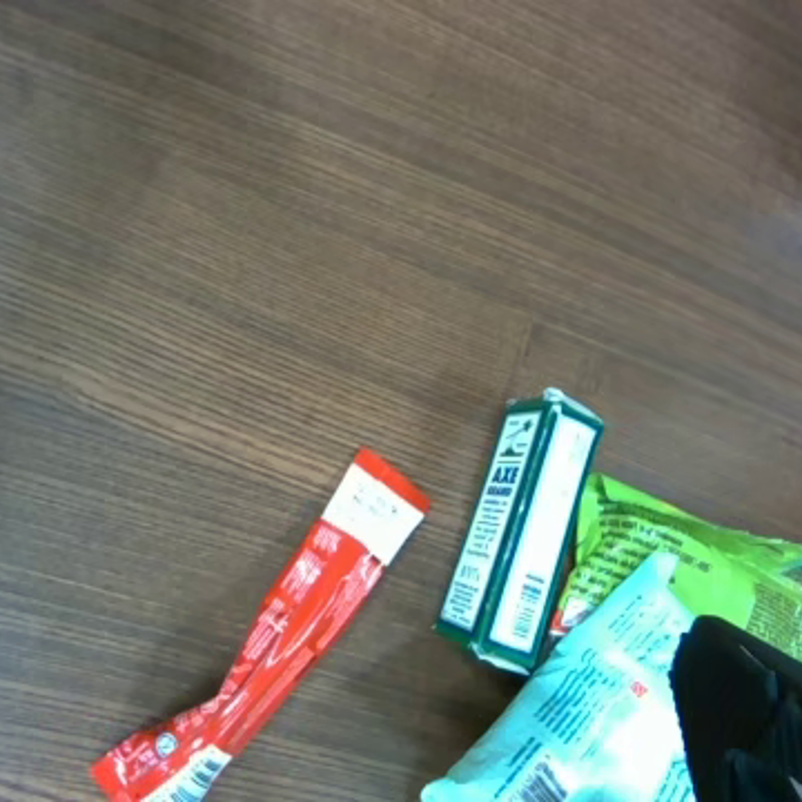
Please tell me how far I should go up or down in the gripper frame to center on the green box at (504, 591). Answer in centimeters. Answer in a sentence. The TCP, moving up or down in gripper coordinates to center on the green box at (504, 591), needs to go 9.6 cm down.
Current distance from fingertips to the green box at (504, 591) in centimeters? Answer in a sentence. The straight-line distance between the gripper tips and the green box is 17.0 cm.
